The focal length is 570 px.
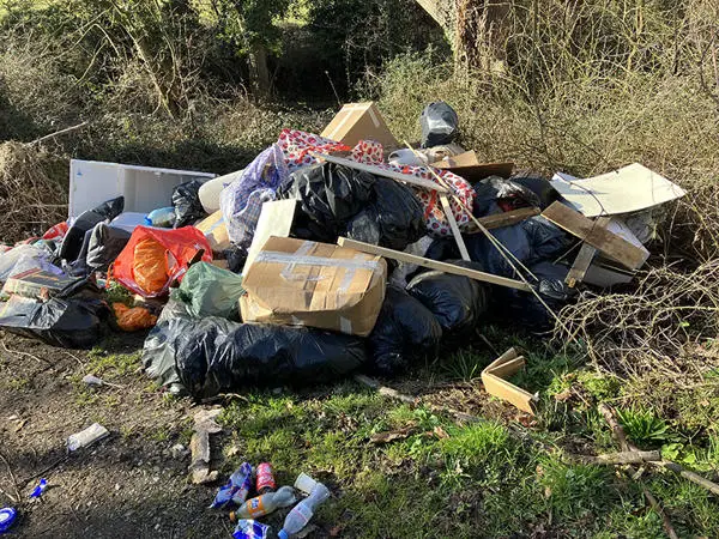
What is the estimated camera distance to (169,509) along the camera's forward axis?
7.38 ft

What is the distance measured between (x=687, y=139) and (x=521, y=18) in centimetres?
287

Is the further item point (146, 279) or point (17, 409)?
point (146, 279)

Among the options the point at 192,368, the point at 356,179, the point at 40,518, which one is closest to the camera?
the point at 40,518

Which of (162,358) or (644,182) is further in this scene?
(644,182)

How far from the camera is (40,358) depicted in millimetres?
3412

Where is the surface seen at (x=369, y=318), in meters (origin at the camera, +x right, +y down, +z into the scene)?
(0.05, 0.25, 2.89)

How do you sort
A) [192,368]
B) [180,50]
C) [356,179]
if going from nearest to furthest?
[192,368] → [356,179] → [180,50]

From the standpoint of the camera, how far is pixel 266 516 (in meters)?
2.19

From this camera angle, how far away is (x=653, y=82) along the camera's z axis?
4426mm

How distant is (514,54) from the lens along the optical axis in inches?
239

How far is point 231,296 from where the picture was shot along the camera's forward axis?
3.29 metres

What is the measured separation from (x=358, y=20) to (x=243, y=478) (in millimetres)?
8093

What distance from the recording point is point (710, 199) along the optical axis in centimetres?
343

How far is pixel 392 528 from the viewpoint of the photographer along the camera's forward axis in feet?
7.03

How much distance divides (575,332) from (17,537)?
2613 millimetres

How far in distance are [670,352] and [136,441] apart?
2763 mm

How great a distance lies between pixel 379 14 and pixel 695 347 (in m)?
7.38

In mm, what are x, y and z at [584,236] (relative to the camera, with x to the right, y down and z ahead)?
(1357, -199, 3451)

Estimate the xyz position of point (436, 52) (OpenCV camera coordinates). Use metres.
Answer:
(1.12, -3.15, 8.28)

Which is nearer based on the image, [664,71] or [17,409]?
[17,409]

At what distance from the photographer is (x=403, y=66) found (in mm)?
7207

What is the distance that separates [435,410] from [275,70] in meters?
8.02
